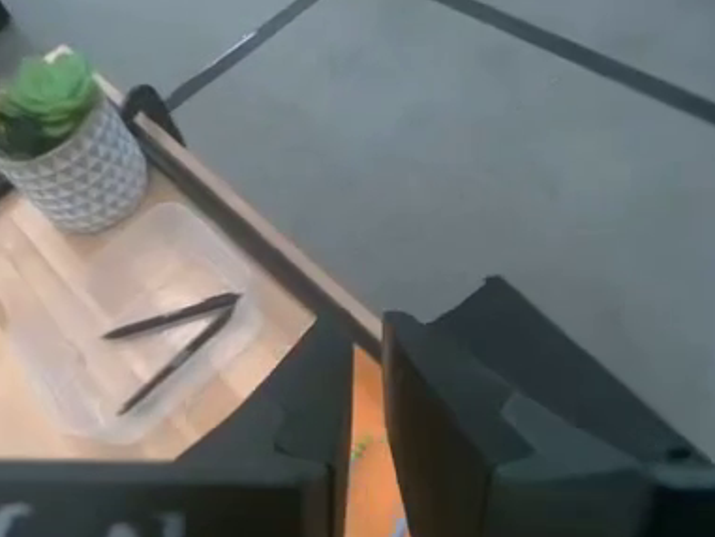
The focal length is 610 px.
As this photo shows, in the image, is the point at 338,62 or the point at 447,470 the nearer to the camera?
the point at 447,470

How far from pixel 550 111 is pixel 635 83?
243 millimetres

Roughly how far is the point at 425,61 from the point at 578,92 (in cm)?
46.6

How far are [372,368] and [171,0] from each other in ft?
7.363

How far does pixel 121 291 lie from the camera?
60.9cm

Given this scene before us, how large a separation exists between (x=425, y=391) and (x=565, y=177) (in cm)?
163.4

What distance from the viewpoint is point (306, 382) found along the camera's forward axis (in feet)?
0.255

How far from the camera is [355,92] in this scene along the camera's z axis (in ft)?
6.165

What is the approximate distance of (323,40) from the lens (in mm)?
2025

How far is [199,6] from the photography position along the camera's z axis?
223.7 centimetres

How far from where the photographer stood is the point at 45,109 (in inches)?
21.22

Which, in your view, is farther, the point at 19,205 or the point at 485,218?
the point at 485,218

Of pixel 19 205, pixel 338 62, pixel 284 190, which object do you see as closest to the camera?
pixel 19 205

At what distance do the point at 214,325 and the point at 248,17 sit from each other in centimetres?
187.6

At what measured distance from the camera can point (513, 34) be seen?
189.6 cm

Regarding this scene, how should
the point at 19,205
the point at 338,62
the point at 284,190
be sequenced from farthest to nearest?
the point at 338,62, the point at 284,190, the point at 19,205

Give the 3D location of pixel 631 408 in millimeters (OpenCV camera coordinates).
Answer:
(350, 179, 817)

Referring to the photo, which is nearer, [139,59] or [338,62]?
[338,62]

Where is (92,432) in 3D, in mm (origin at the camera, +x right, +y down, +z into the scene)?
(-241, 149, 534)

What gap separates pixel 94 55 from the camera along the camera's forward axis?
86.49 inches

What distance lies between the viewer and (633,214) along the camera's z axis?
152.7 centimetres

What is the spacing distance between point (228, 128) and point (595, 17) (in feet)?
3.857

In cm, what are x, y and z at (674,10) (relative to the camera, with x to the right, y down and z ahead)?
(93.0, -76.2, 184.2)
